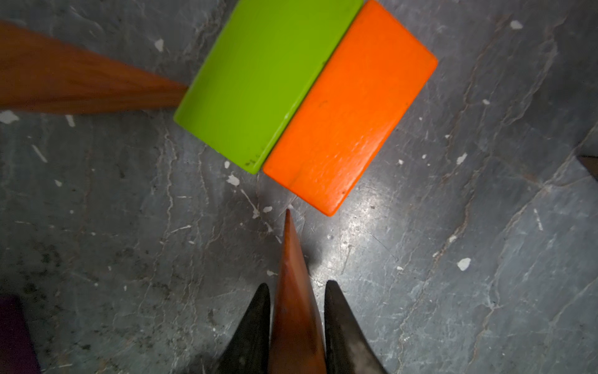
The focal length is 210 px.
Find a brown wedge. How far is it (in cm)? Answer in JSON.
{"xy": [295, 323], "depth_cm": 6.9}
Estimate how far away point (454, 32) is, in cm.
9.1
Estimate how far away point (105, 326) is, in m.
0.104
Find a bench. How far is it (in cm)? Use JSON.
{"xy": [129, 227], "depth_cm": 9.6}
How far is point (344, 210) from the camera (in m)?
0.103
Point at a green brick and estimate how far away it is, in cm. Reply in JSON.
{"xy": [262, 84], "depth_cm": 6.2}
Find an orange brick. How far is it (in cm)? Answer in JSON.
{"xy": [349, 123], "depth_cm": 6.6}
